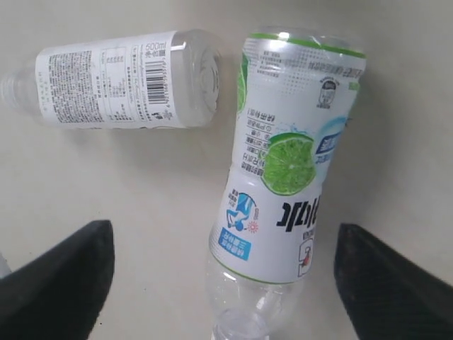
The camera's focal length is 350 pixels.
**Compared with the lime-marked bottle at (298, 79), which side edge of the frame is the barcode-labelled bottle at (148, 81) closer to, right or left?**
left

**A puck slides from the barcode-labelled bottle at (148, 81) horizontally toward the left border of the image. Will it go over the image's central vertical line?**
no

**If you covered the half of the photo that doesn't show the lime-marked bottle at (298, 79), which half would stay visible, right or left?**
right

